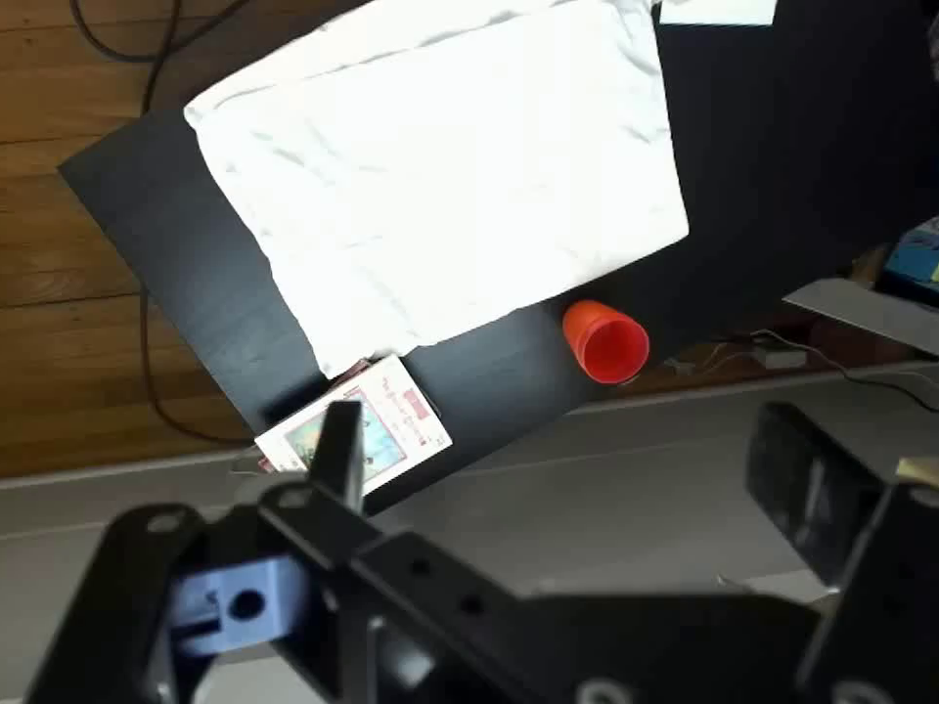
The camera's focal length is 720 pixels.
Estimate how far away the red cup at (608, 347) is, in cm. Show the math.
Real size ≈ 10.1 cm
Opposite edges: (563, 324), (642, 364)
Size in pixels = √((642 − 563)² + (364 − 324)²) = 89 px
Depth = focal length × real size ÷ size in pixels = 720 × 10.1 ÷ 89 = 81.7 cm
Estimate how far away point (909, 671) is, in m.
0.07
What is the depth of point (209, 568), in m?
0.11
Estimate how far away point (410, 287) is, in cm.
81.9
